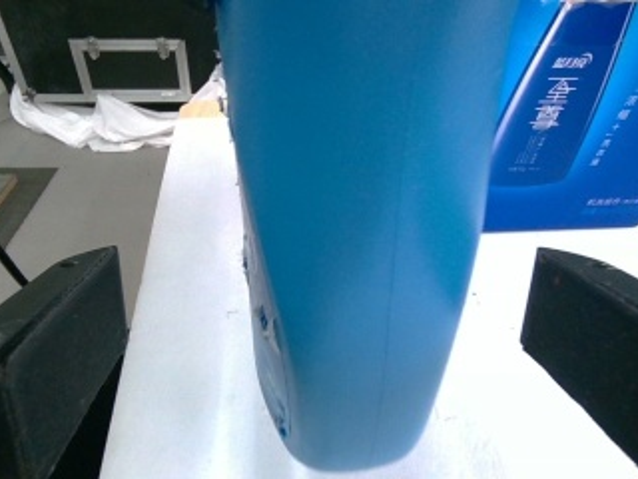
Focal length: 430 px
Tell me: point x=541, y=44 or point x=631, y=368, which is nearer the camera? point x=631, y=368
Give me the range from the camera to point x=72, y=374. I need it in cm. 7.1
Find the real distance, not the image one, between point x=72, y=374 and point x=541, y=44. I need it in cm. 27.9
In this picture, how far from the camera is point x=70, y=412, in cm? 7.1
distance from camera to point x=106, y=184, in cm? 150.8
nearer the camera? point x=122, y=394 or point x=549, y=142 point x=122, y=394
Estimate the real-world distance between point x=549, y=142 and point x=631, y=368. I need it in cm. 25.8
